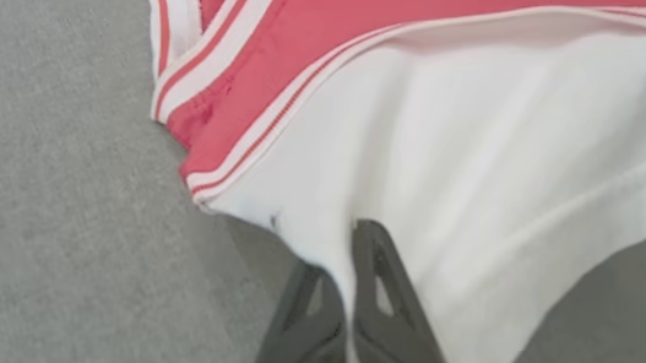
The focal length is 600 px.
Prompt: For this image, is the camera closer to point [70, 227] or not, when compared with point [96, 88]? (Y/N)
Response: Y.

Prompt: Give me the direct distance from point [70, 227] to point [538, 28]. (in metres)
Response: 0.170 m.

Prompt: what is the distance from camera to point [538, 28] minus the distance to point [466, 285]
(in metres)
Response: 0.061 m.

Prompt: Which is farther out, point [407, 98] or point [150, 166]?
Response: Point [150, 166].

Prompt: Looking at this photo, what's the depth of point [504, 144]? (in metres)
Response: 0.146 m.

